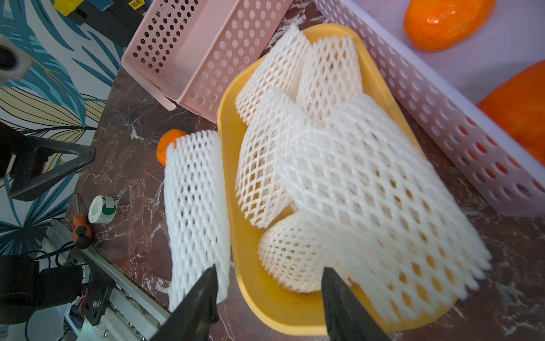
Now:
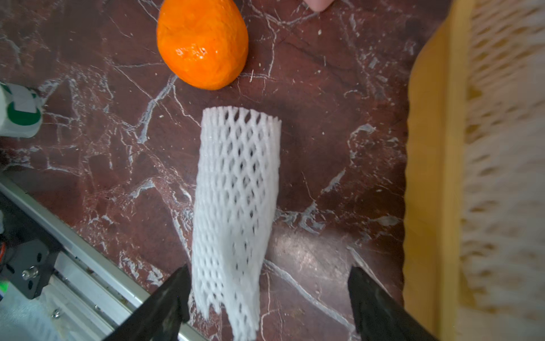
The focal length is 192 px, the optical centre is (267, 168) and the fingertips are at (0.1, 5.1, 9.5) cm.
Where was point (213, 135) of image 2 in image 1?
[174, 184]
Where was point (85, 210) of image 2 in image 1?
[128, 255]
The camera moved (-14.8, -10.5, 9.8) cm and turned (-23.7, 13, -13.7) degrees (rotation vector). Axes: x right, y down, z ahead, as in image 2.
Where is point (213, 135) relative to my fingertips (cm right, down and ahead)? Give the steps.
Match in image 1: (174, 184)
Lens distortion: small
Corrected for the turn = (174, 184) rotated by (23.7, -13, 13.7) degrees = (110, 63)
Disparity in x = 110 - 213 = -103 px
Pixels from centre = 110 - 267 = -157 px
Depth = (focal length * move right - pixels from centre * move ahead) / disparity = (192 * (-14.8) - (-157) * 9.8) / (-103) = (-2841.6 - (-1538.6)) / (-103) = -1303 / (-103) = 12.7 cm
Right of the camera: about -3.6 cm
Down from the camera: about -2.0 cm
From the fingertips = (right, down, depth) - fingertips = (-3.6, -2.0, 12.7) - (0.1, 5.1, 9.5) = (-3.7, -7.1, 3.2) cm
Would closing now pinch that exact spot? no
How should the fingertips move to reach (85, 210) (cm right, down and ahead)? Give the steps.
Match in image 1: (128, 255)
Lens distortion: small, but non-square pixels can throw off triangulation
Estimated depth: about 20.6 cm
Right of the camera: about -19.7 cm
Down from the camera: about 4.3 cm
From the fingertips = (right, down, depth) - fingertips = (-19.7, 4.3, 20.6) - (0.1, 5.1, 9.5) = (-19.8, -0.8, 11.1) cm
Would closing now pinch that exact spot? no
